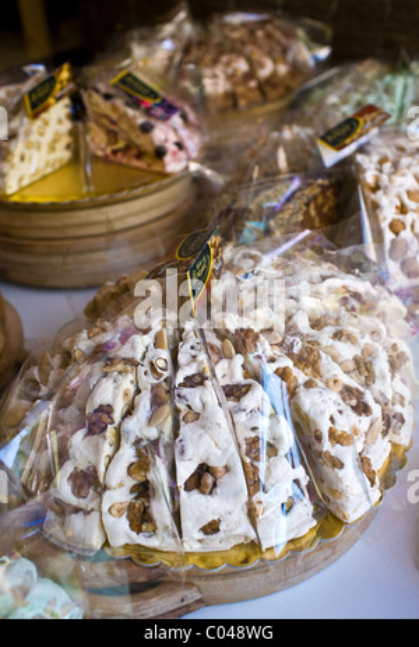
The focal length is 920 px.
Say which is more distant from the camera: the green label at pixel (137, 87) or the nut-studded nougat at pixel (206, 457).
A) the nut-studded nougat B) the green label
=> B
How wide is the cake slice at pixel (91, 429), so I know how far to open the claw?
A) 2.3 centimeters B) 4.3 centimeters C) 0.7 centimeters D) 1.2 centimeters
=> B
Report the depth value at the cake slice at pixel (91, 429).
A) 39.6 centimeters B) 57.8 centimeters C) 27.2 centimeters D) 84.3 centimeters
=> B
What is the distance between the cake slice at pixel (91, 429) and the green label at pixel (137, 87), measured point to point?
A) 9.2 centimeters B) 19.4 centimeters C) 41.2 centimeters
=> C
